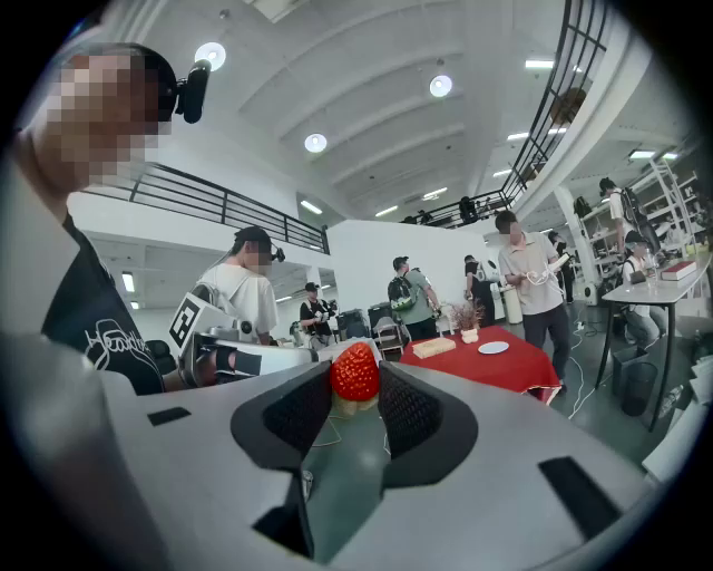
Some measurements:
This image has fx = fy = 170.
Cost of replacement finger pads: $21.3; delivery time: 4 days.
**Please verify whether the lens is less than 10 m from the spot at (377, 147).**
yep

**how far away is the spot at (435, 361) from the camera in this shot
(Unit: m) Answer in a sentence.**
The range from the camera to the spot at (435, 361) is 0.79 m.

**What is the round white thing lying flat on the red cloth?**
A white plate

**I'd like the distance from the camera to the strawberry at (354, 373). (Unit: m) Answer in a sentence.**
The photo places the strawberry at (354, 373) at a depth of 0.10 m.

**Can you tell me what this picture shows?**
A gripper holds a strawberry in a large white hall where several people are standing around, with a table covered in red cloth nearby.

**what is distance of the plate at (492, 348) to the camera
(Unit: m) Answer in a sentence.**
In this image, the depth of the plate at (492, 348) is roughly 0.69 m.

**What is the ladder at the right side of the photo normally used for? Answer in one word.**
Climbing

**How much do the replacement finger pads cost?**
$21.3

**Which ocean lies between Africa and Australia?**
The Indian Ocean lies between Africa and Australia.

